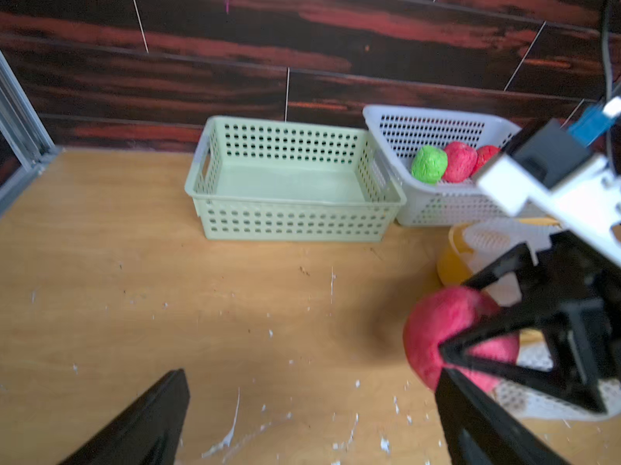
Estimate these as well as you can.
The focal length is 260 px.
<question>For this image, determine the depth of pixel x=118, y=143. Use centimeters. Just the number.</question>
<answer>50.3</answer>
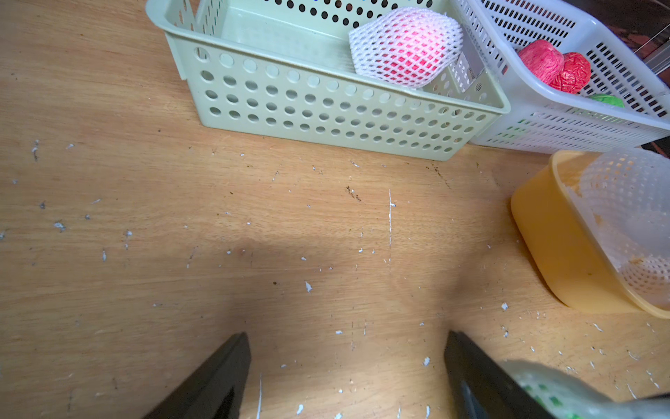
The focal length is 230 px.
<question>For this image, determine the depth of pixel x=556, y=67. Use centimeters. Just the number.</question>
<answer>36.3</answer>
